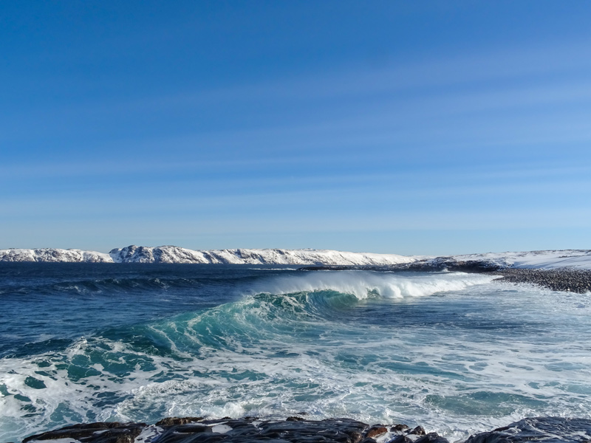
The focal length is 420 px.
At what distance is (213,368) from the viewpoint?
10438 millimetres

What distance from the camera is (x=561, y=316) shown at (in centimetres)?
1794

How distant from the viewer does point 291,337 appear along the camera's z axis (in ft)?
49.5

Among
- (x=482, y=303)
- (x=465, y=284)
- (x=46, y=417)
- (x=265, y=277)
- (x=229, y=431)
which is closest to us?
(x=229, y=431)

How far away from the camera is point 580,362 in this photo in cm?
1025

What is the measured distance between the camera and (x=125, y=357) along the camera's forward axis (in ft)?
36.7

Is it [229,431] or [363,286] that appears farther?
[363,286]

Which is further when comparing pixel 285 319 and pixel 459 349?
pixel 285 319

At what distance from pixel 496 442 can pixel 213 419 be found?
403 cm

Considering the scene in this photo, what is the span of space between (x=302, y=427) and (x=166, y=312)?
53.4 feet

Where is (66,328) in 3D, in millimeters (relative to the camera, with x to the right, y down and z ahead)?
(-8191, 3812, 15070)

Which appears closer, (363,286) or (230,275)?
(363,286)

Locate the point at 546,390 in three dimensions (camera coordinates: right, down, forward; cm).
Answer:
(488, 328, 820)

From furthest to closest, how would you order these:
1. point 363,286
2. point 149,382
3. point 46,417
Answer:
point 363,286, point 149,382, point 46,417

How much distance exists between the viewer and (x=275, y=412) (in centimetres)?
709

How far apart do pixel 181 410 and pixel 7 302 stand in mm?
21092

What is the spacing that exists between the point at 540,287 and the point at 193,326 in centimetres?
3011

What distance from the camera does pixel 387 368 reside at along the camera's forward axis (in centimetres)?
1002

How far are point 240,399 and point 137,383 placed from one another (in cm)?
273

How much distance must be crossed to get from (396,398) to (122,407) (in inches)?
197

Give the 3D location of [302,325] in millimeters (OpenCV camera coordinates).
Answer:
(298, 4412, 17938)

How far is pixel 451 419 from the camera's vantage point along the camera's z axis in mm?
6660

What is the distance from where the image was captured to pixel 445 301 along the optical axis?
87.9 feet
